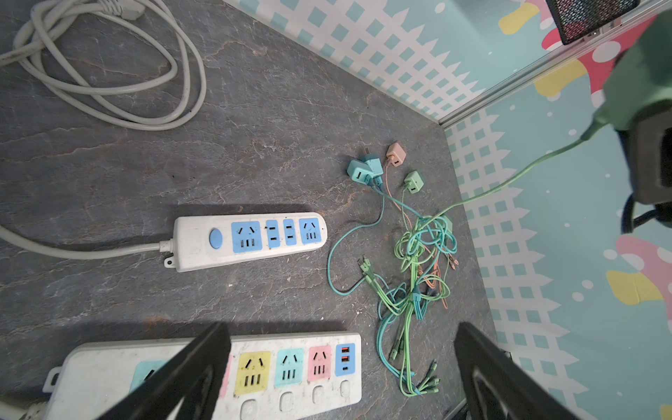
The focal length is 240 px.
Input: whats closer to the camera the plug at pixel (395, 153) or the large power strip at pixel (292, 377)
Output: large power strip
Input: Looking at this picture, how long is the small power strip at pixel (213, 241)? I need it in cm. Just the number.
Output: 18.9
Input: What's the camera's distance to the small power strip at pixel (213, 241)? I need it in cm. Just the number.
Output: 25.6
